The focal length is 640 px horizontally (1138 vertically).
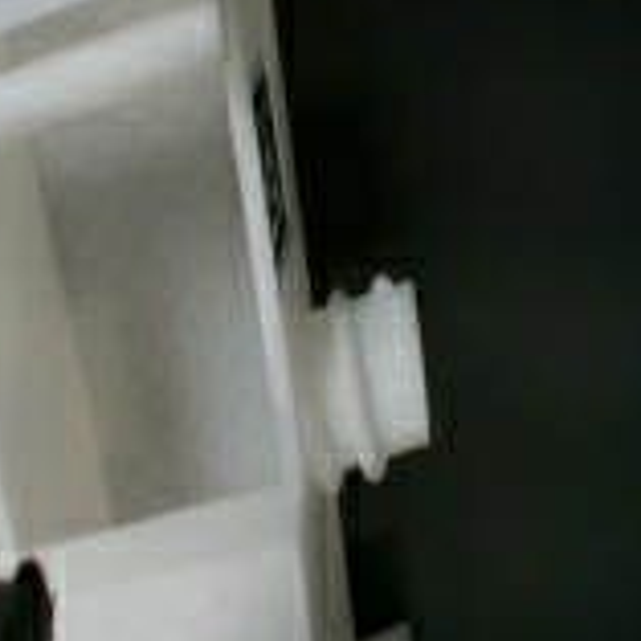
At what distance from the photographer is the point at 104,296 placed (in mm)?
167

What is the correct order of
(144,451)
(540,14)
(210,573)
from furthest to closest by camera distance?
(144,451), (540,14), (210,573)

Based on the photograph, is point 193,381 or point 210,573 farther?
point 193,381

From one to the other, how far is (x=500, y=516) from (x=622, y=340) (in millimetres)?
42

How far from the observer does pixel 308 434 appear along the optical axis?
13.1 cm

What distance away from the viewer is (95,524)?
178 mm

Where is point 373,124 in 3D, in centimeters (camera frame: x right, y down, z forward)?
(1.3, -2.7, 15.7)

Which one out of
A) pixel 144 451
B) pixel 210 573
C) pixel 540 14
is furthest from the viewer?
pixel 144 451

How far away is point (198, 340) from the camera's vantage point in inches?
6.67

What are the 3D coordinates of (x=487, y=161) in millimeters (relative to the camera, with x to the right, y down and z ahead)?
(41, -22, 158)

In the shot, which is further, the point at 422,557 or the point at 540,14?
the point at 422,557

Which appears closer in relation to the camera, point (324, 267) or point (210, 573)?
point (210, 573)

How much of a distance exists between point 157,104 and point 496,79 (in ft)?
0.27

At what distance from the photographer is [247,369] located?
0.558 ft

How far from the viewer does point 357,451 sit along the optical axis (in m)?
0.13

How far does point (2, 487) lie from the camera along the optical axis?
133 mm

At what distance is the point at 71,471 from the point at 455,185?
0.341 feet

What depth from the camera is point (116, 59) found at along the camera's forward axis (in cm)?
10.0

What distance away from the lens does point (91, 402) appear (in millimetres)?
174

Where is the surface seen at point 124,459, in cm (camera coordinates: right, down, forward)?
(-5.3, 2.1, 17.8)

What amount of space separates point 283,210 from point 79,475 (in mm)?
73

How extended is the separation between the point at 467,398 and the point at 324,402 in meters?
0.06

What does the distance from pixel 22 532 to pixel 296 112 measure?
0.264 ft
